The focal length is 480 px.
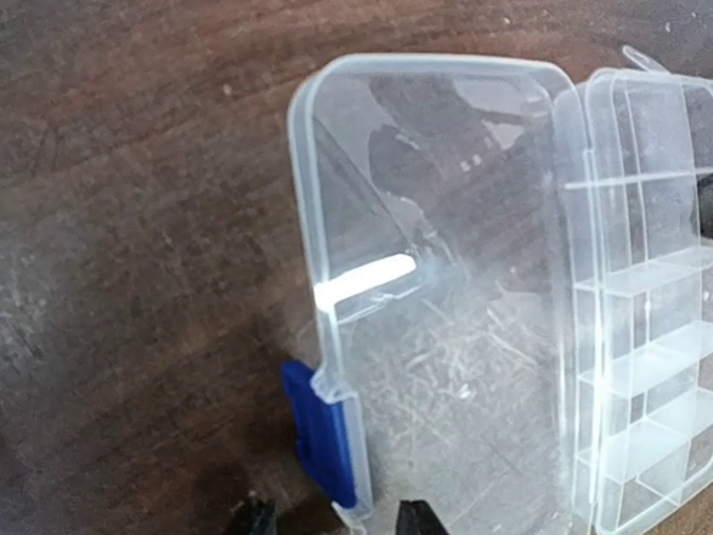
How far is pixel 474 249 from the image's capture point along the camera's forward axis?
9.7cm

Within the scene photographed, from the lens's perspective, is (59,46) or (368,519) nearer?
(59,46)

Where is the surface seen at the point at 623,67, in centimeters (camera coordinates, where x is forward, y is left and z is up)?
(11.7, -7.7, 5.7)

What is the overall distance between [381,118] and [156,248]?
5.0 centimetres

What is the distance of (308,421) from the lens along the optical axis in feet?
0.296

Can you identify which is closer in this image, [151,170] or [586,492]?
[151,170]

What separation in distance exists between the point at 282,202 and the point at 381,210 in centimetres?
1.9

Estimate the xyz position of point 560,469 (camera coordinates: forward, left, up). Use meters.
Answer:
(0.110, -0.054, -0.052)

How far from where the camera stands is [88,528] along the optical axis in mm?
83

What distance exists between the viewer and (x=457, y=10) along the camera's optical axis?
0.099 m

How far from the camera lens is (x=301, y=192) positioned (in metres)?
0.091

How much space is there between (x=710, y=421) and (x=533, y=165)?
0.318 ft

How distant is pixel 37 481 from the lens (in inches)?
3.13

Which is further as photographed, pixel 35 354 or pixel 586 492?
pixel 586 492

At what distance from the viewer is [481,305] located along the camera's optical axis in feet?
0.325

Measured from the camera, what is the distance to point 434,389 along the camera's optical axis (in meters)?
0.098

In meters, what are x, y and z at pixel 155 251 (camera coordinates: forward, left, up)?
(0.085, 0.037, 0.003)

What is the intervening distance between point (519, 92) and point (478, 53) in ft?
0.044

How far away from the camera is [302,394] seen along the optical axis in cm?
9.0

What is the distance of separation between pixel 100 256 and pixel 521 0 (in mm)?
113

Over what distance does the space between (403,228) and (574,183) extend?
0.042 meters
